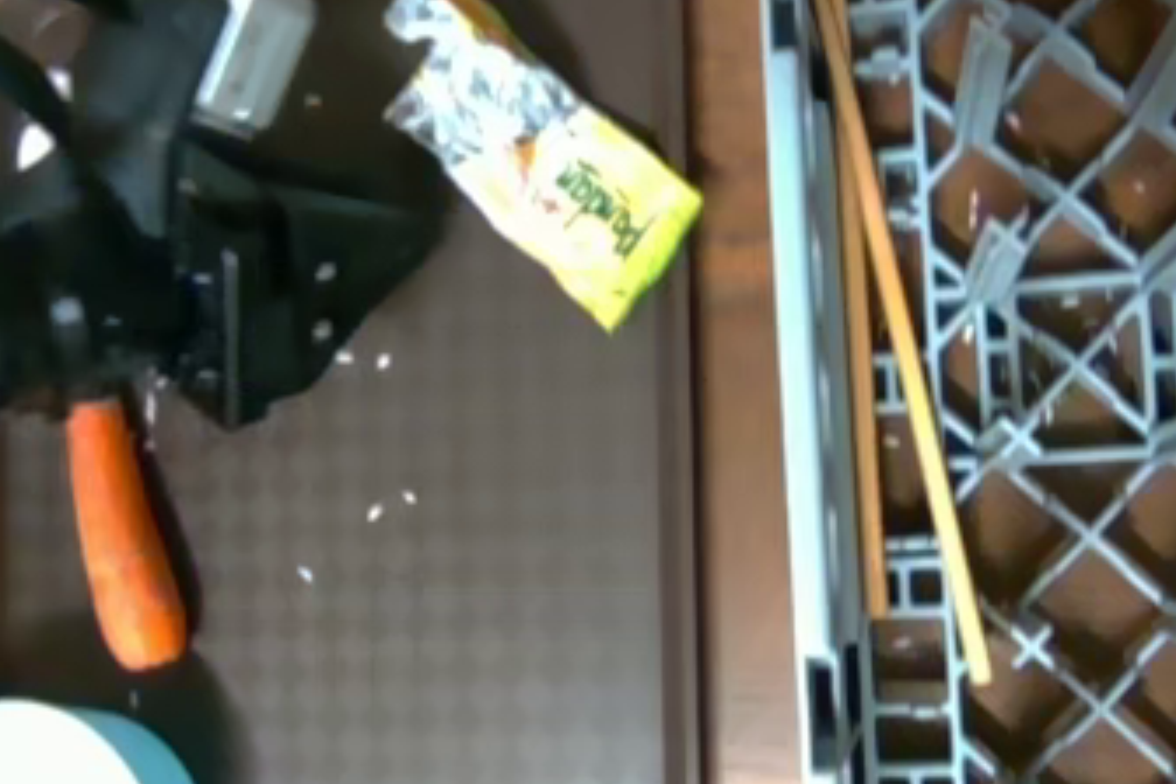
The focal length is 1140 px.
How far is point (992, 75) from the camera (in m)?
0.32
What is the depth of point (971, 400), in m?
0.37
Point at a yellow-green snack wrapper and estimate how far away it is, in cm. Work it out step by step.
Position in the image: (565, 180)
Opposite edges: (463, 186), (559, 79)
Apparent size = sqrt((559 - 463)**2 + (186 - 79)**2) = 144 px
Real size ~ 5.0 cm
Distance = focal length * real size / apparent size = 1140 * 5.0 / 144 = 39.6 cm
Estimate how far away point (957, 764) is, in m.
0.36
